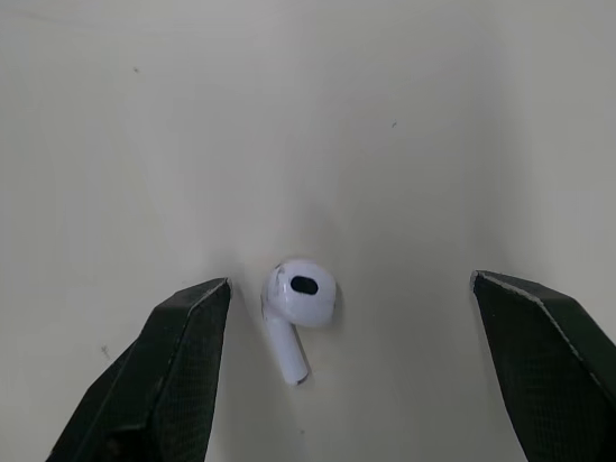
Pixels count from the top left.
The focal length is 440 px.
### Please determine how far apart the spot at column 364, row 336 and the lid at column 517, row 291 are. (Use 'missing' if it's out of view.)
missing

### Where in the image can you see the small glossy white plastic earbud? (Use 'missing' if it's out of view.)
column 297, row 301

